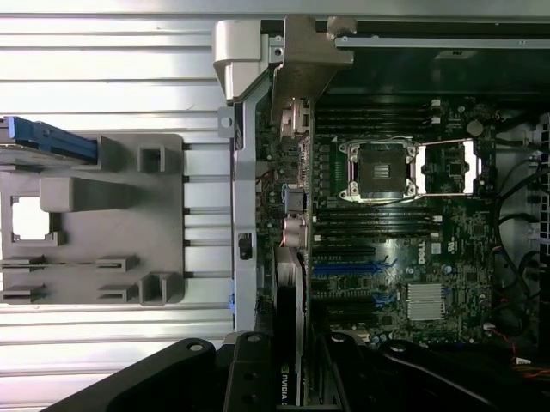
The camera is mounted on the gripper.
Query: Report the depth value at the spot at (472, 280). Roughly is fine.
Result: 41cm
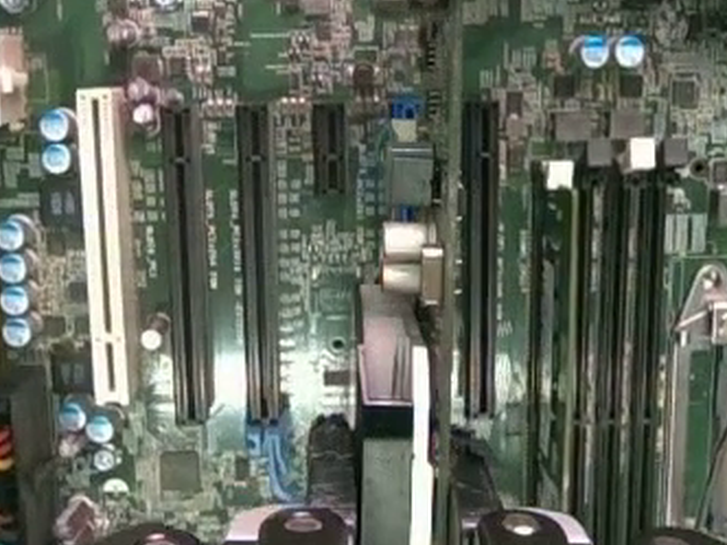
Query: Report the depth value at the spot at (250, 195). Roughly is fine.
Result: 24cm
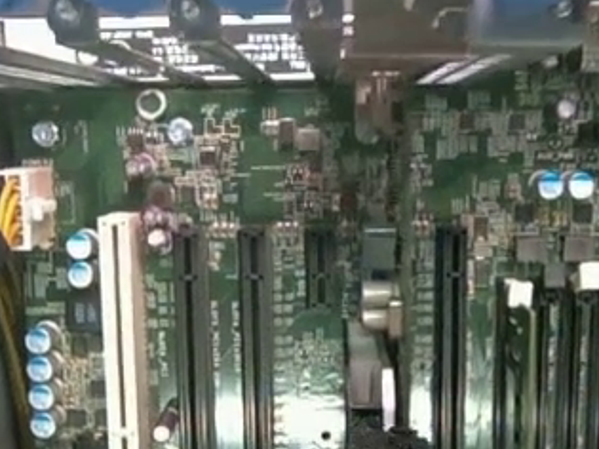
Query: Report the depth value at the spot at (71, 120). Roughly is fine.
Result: 24cm
